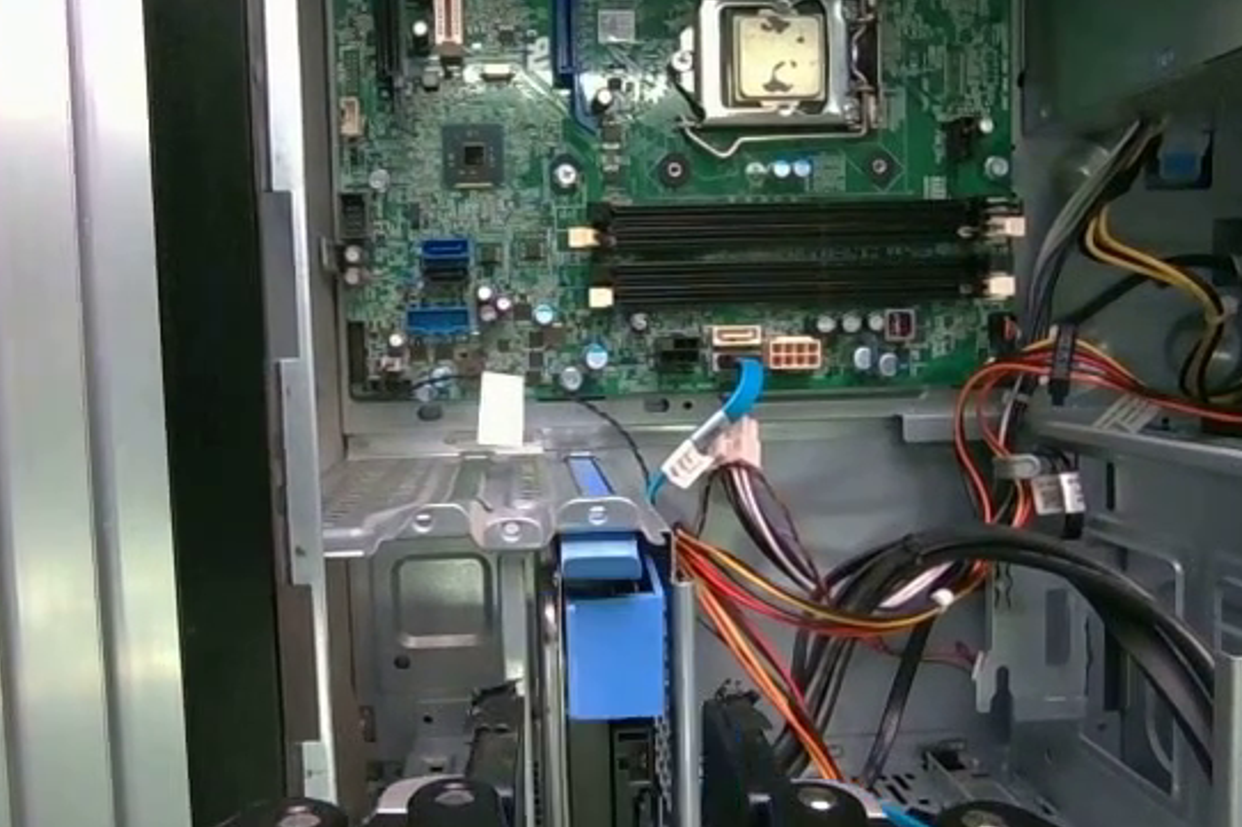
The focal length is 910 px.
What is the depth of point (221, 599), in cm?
17.3
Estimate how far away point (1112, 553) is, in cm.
28.7
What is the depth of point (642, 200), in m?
0.328
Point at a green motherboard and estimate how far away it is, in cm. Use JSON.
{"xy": [677, 79], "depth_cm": 32.5}
